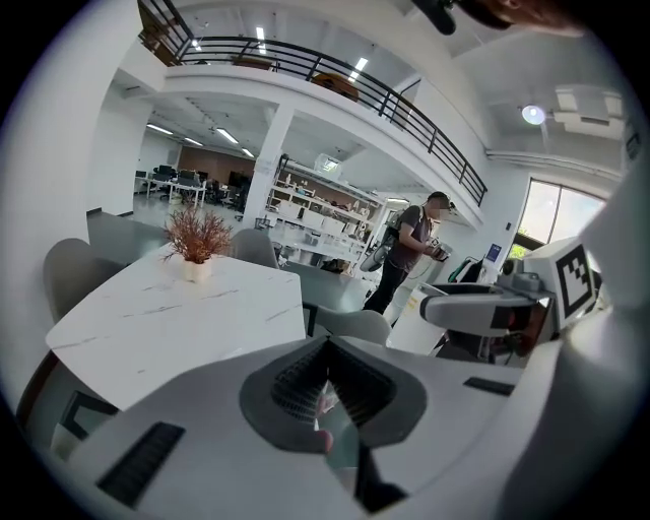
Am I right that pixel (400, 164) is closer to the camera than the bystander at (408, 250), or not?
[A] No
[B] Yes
[A]
